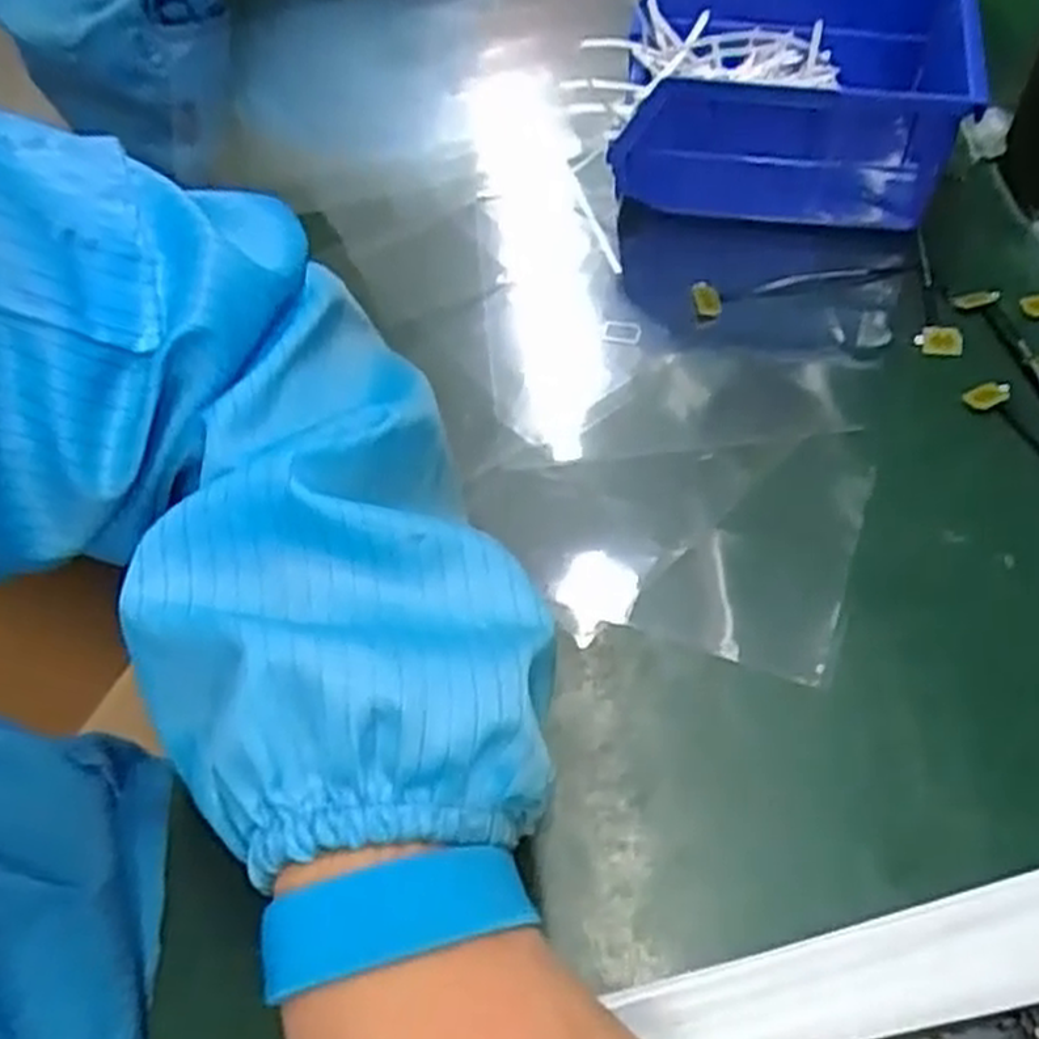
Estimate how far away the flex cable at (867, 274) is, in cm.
41.2
